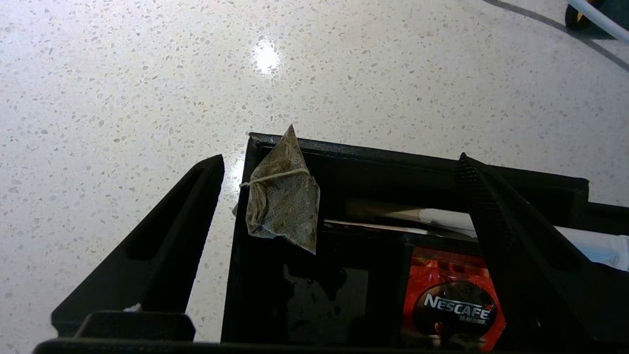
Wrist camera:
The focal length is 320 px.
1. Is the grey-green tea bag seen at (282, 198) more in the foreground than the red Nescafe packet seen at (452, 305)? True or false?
true
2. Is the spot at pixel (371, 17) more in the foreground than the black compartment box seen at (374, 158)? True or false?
false
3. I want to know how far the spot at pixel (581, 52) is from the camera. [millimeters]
Looks like 278 mm.
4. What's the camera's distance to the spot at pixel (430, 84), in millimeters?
265 mm from the camera.
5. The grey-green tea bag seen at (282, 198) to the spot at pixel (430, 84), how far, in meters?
Just about 0.193 m.
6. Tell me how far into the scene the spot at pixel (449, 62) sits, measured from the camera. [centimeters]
I'd estimate 27.0 cm.
